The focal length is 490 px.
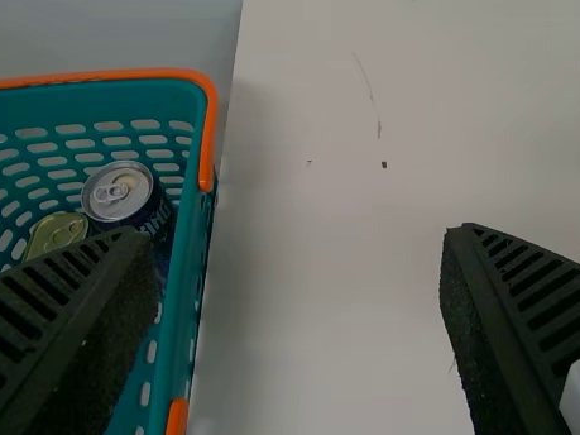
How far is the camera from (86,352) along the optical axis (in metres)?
0.087

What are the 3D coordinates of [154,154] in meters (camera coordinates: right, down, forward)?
(-0.125, -0.058, 0.467)

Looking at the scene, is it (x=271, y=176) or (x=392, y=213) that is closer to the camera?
(x=392, y=213)

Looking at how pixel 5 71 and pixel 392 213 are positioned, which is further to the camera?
pixel 5 71

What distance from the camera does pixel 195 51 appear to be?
22.57 inches

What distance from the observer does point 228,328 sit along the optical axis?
1.090ft

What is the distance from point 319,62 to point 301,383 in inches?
10.88

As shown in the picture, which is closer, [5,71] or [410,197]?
[410,197]

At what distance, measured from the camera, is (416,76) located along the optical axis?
0.418 m

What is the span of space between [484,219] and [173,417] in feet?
0.785

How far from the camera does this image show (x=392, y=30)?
0.449 m

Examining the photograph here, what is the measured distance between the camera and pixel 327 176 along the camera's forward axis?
1.246 ft

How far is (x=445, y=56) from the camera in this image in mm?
426

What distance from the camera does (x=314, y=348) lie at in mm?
318

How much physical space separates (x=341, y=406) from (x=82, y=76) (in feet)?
1.063

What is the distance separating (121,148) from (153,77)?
3.87 inches

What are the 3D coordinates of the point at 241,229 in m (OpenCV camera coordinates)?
(-0.035, 0.009, 0.367)

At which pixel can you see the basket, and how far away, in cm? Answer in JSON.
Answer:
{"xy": [190, 266], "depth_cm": 29.7}
